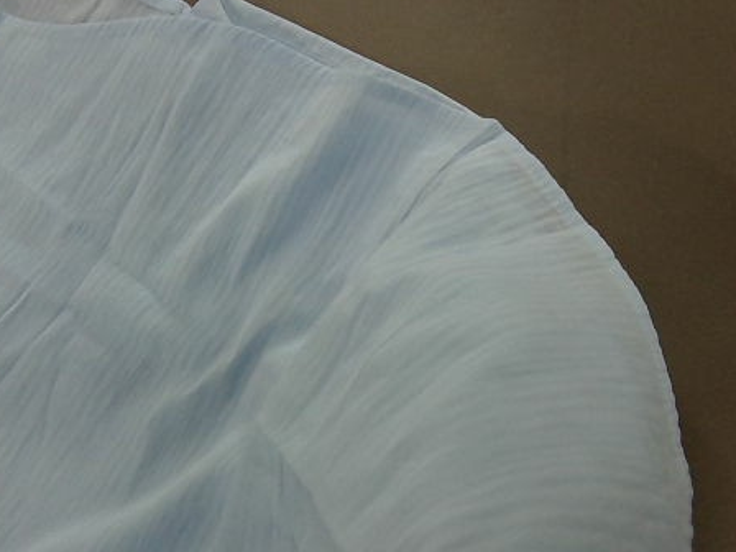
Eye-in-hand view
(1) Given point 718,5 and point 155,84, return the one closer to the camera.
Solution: point 718,5
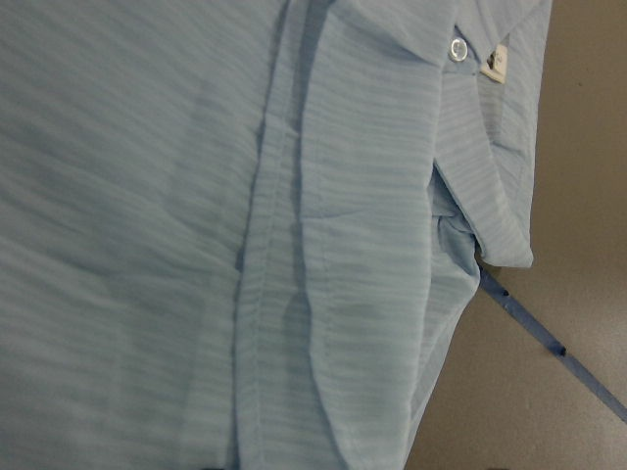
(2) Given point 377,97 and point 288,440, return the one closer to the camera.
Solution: point 288,440
